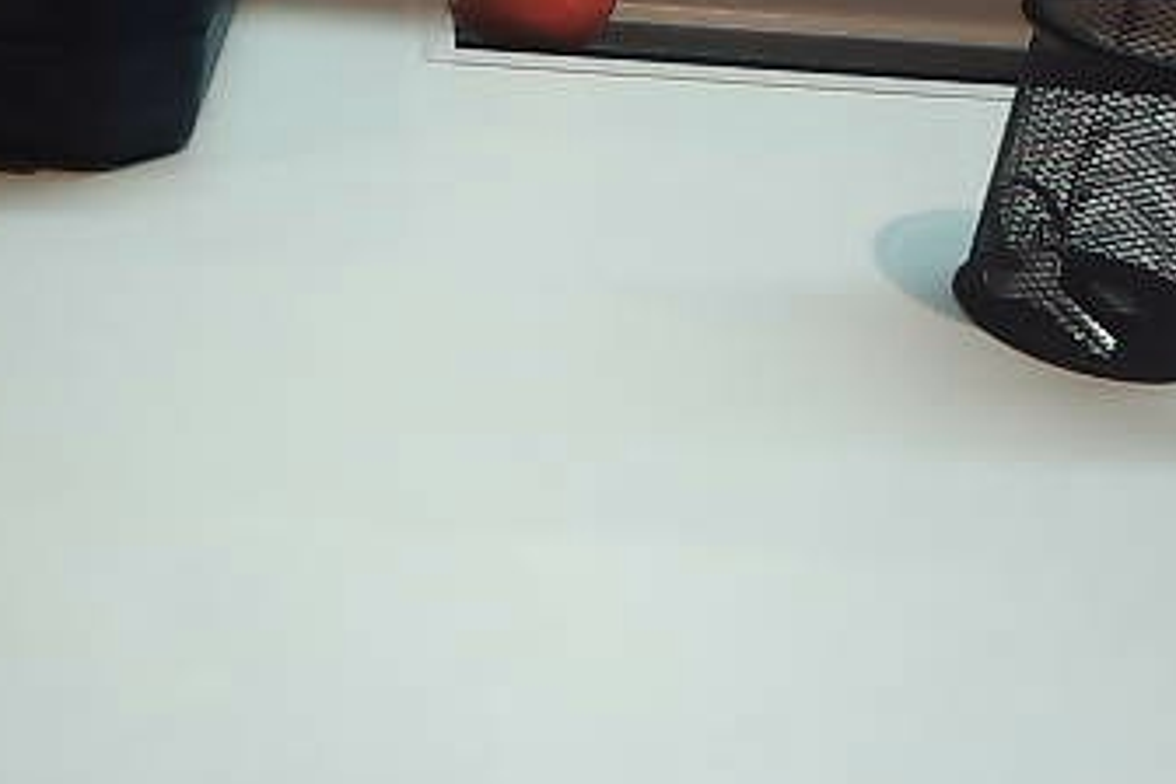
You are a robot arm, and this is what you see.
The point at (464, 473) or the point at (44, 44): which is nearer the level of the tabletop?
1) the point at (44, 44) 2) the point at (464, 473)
2
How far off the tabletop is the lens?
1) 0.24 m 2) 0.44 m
1
